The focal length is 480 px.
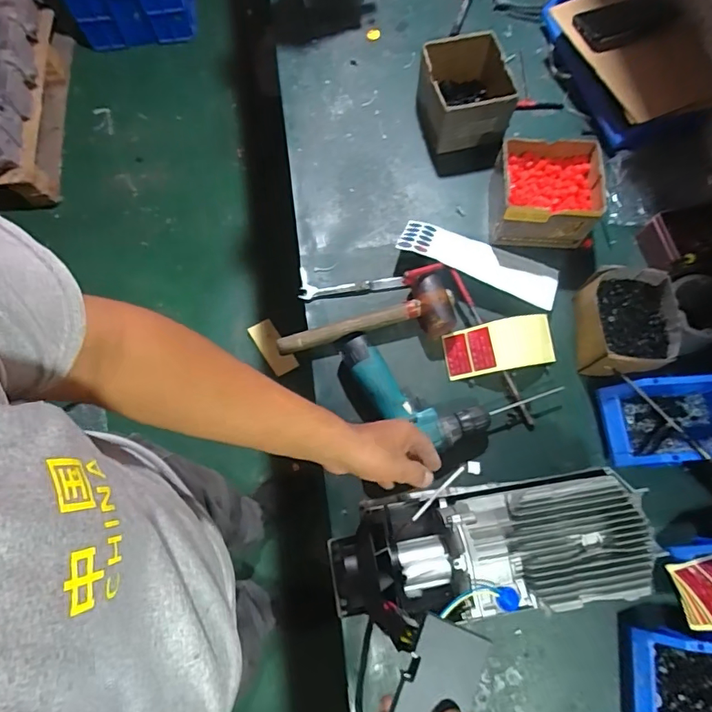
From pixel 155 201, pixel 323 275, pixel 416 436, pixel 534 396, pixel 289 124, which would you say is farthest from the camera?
pixel 155 201

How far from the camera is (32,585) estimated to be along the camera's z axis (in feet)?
0.617

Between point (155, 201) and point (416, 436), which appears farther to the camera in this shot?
point (155, 201)

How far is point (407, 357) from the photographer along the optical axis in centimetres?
76.3

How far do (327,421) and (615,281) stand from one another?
520 millimetres

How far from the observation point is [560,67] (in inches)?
35.88

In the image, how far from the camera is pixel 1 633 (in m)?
0.172

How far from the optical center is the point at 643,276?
71.8 centimetres

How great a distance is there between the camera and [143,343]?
36.7 centimetres

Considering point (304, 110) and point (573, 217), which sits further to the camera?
point (304, 110)

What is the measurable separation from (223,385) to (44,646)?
0.242m

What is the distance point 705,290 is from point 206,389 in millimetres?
724

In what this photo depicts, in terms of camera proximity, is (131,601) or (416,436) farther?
(416,436)

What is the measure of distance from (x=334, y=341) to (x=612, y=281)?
0.428 m

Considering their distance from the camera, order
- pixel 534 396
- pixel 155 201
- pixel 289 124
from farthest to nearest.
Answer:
1. pixel 155 201
2. pixel 289 124
3. pixel 534 396

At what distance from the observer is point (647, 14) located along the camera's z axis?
829 mm

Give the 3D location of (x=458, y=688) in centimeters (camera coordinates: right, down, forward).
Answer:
(8.0, 25.8, 37.4)

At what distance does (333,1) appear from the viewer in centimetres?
92.1

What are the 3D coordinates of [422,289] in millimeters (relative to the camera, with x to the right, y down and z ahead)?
(102, -102, 741)

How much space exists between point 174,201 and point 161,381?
150.2 centimetres

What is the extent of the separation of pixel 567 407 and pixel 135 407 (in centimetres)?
61.2

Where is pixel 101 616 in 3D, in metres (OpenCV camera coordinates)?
(-0.118, 0.121, 0.224)

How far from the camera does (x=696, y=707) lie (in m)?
0.598
